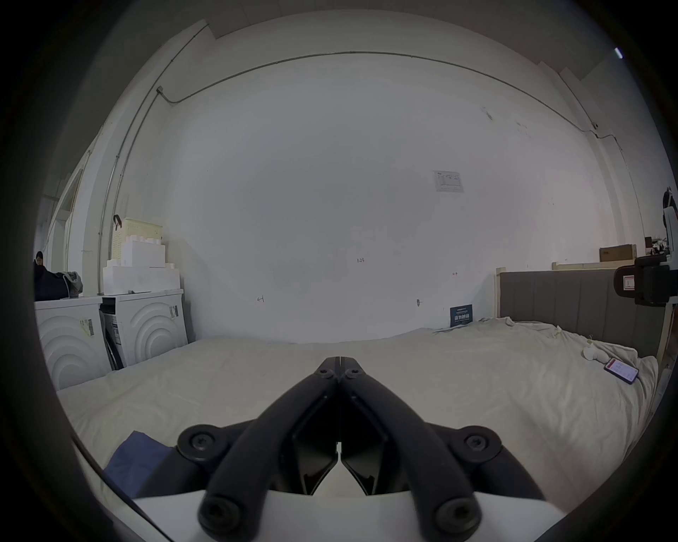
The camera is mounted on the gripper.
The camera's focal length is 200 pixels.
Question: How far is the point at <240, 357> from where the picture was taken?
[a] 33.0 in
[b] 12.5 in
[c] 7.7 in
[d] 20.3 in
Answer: a

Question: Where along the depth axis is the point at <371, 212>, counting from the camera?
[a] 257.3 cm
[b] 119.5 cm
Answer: b

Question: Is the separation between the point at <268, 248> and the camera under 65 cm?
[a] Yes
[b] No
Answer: b

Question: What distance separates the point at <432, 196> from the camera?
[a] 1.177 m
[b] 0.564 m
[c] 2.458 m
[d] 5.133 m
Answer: a

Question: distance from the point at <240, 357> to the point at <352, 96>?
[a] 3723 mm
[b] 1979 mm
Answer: b

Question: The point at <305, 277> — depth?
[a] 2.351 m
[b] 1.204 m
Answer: b

